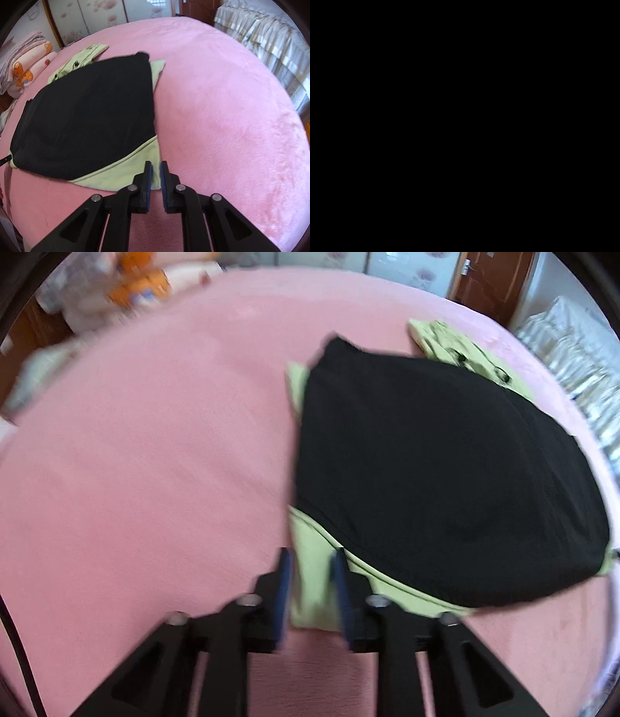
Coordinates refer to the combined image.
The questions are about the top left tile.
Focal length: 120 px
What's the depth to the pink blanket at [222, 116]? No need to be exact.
15 cm
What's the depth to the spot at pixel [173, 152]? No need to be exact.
14 cm
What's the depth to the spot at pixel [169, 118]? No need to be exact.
16 cm
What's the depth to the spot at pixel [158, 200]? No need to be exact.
11 cm
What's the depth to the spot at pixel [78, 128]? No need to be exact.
16 cm
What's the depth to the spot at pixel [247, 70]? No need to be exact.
20 cm
